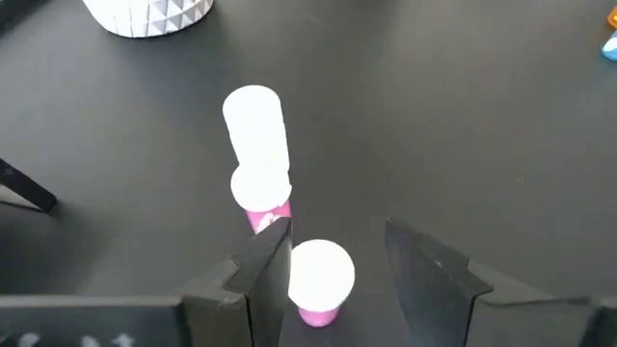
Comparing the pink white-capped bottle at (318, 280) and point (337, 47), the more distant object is point (337, 47).
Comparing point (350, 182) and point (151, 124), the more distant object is point (151, 124).
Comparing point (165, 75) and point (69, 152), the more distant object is point (165, 75).
